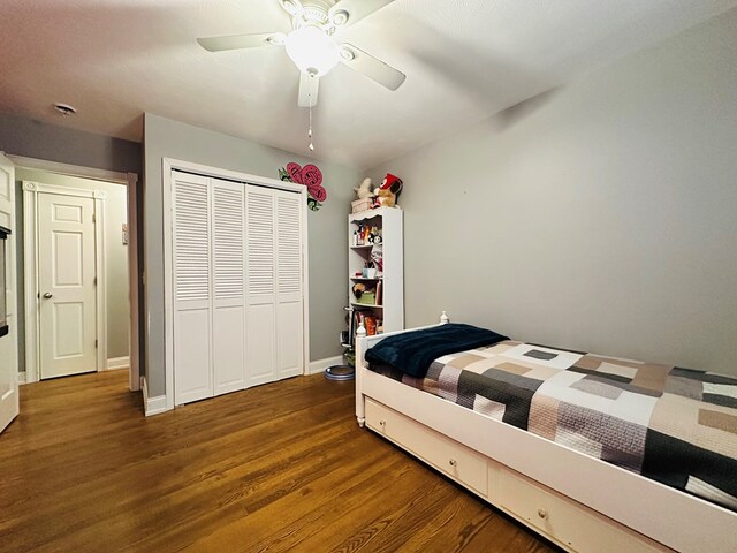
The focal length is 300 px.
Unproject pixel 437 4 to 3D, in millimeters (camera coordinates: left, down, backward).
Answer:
(-332, -1318, -1442)

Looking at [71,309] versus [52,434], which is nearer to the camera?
[52,434]

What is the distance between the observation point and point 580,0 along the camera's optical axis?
55.9 inches

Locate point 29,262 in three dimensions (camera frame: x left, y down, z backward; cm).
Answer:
(359, -15, -315)

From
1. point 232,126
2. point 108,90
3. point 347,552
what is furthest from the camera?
point 232,126

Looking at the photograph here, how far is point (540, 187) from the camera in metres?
2.22

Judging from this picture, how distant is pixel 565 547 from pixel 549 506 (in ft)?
0.44

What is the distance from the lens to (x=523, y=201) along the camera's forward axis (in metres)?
2.31

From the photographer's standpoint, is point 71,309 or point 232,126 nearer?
point 232,126

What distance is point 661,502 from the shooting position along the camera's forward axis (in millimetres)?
935

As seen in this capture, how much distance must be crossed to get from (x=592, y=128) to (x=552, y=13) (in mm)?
812

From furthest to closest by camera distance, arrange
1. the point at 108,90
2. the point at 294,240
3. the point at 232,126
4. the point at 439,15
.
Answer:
the point at 294,240, the point at 232,126, the point at 108,90, the point at 439,15

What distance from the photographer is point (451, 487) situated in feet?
5.11

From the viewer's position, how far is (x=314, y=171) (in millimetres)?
3326

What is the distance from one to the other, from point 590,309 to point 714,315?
0.54m

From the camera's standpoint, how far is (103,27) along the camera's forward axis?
1.54 metres

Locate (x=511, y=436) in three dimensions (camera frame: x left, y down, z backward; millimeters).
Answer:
(-625, 695, -1299)

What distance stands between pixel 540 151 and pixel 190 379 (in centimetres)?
339

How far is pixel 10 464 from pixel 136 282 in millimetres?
1557

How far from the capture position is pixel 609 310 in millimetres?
1912

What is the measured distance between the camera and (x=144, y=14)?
1.47 m

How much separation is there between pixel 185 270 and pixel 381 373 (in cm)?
190

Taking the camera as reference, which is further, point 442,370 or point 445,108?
point 445,108
